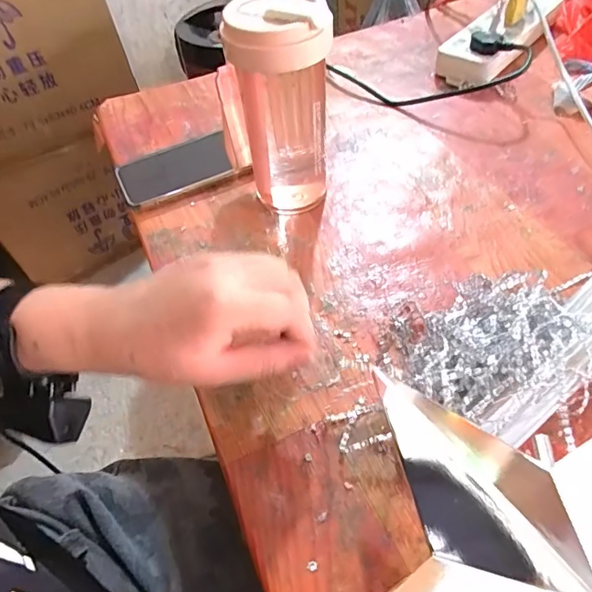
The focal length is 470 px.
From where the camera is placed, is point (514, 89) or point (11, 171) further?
point (11, 171)

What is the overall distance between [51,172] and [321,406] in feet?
4.284

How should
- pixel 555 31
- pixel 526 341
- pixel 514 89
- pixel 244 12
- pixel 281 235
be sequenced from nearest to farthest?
pixel 526 341, pixel 244 12, pixel 281 235, pixel 514 89, pixel 555 31

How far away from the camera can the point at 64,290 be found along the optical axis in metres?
0.296

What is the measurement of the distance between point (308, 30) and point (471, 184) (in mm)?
230

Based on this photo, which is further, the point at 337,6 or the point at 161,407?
the point at 337,6

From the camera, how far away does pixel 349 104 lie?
581 millimetres

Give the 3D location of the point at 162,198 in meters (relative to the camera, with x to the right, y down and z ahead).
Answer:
(-0.140, -0.103, 0.491)

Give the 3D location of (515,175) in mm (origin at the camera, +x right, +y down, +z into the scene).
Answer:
(221, -122, 472)

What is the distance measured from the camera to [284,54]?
333mm

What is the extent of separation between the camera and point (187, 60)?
102.0 centimetres

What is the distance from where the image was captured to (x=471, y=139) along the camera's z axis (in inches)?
20.37

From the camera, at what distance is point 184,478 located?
423 mm

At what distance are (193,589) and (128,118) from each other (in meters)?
0.543

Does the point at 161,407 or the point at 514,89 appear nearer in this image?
the point at 514,89

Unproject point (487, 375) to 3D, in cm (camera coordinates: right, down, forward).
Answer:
(12.3, 5.1, 30.3)

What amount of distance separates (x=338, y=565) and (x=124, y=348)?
176mm

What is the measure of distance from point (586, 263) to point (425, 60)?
15.11 inches

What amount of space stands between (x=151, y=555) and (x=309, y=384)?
0.190m

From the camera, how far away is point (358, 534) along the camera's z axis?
28.0 centimetres

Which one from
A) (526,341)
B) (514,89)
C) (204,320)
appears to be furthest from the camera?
(514,89)

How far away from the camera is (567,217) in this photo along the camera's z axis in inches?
16.85

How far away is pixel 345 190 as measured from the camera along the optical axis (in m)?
0.481
